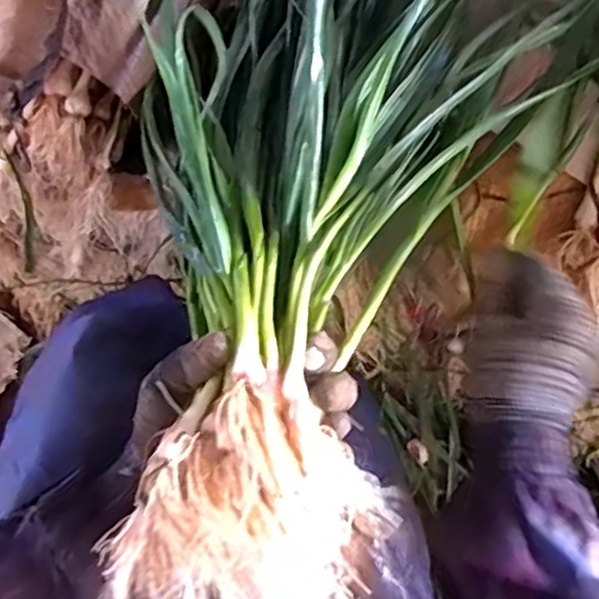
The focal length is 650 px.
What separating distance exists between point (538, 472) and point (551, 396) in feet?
0.134

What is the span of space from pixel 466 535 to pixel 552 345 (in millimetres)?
110

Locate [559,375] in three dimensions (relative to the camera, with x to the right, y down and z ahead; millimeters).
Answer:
(140, 41, 344)

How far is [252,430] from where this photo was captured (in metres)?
0.304

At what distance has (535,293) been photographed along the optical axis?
35.7 centimetres

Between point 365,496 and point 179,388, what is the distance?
112mm

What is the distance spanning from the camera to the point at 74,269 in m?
0.676

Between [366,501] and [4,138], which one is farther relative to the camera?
[4,138]

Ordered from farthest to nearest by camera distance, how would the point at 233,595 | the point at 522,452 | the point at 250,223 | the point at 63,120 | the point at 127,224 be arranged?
the point at 127,224
the point at 63,120
the point at 250,223
the point at 522,452
the point at 233,595

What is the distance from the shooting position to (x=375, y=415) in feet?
1.907

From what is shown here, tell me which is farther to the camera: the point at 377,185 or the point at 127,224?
the point at 127,224

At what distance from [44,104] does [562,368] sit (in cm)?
42.6

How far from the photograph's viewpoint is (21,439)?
0.413m

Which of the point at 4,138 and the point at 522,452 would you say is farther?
the point at 4,138

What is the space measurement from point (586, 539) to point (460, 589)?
2.71 inches

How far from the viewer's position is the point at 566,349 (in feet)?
1.129

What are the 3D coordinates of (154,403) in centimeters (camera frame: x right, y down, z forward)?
(-7.9, 5.7, 36.6)

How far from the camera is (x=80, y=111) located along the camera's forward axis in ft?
1.724

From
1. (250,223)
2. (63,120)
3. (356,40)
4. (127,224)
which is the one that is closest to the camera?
(250,223)

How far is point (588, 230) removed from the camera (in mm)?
418

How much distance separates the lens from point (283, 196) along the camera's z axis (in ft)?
1.290

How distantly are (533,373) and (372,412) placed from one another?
25.2cm

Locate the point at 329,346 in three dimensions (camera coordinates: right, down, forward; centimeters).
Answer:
(1.7, 2.5, 35.4)
